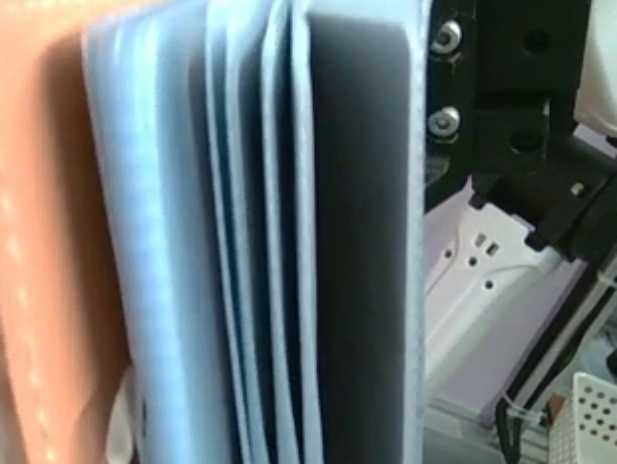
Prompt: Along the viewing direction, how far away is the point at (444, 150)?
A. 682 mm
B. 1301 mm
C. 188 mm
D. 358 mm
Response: C

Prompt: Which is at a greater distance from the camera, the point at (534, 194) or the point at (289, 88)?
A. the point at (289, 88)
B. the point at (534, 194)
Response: B

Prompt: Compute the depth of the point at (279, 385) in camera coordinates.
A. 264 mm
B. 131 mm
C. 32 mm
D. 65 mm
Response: D

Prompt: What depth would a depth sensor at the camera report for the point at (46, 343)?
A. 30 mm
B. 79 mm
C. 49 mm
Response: C

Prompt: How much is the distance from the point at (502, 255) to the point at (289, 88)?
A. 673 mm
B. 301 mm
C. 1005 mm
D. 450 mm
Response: D

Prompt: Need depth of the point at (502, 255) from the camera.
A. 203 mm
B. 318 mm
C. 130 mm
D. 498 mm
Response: D

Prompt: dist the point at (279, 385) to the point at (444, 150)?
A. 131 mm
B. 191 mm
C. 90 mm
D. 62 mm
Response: A

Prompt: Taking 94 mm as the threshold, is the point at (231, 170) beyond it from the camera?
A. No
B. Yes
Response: A

